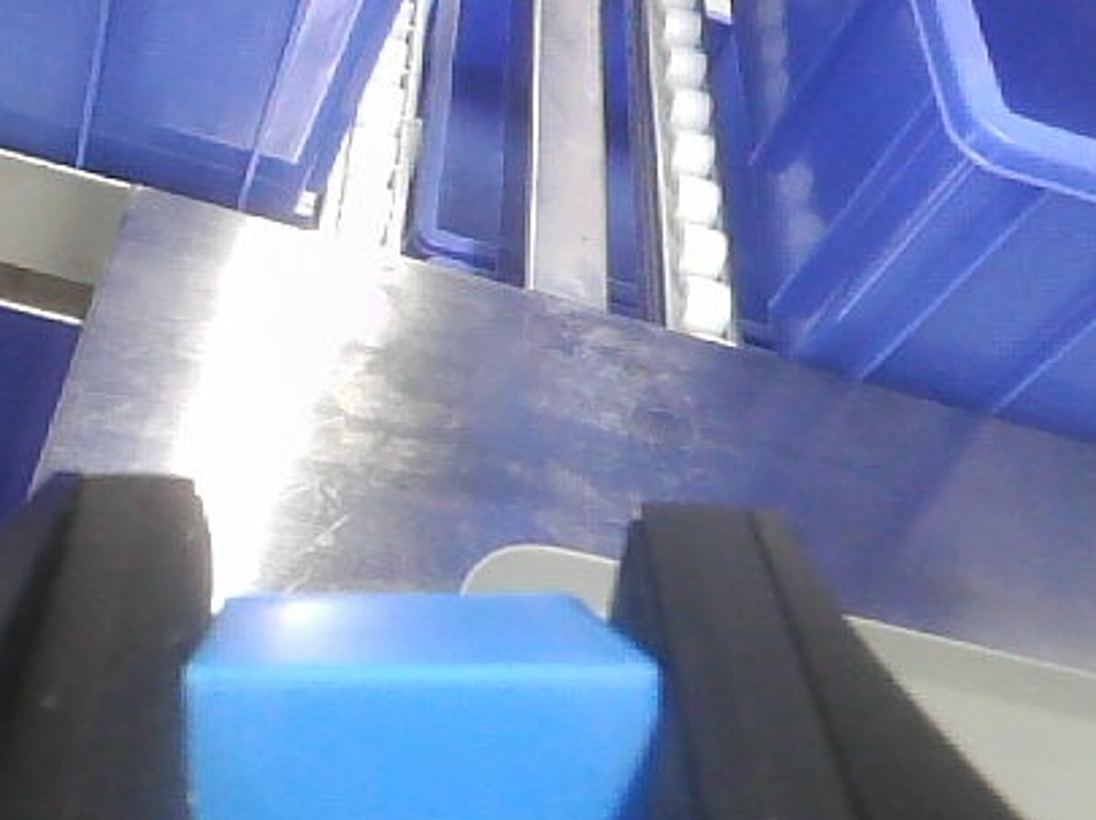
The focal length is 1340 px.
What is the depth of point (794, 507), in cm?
49.9
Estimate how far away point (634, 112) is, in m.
0.723
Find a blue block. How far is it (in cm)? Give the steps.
Pixel: (426, 794)
Endpoints: (194, 798), (624, 807)
Span in pixels = sqrt((624 - 194)^2 + (807 - 798)^2) = 430 px
Physical span ≈ 3.0 cm
Distance from the camera = focal length * physical span / span in pixels = 1340 * 3.0 / 430 = 9.3 cm
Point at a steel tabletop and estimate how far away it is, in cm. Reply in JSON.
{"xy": [358, 388], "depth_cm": 47.5}
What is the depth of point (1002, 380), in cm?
57.7
